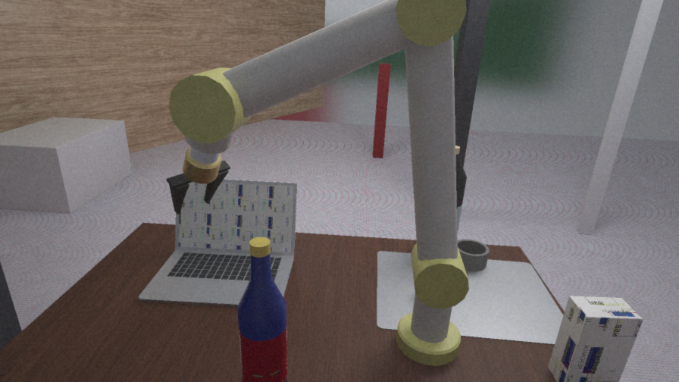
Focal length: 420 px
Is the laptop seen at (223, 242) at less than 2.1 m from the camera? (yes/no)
yes
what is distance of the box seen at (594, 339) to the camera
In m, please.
0.709 m
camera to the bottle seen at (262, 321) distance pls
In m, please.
0.621 m
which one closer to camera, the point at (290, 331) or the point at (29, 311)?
the point at (290, 331)
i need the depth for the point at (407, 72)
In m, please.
0.651 m
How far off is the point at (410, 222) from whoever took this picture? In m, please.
2.767 m
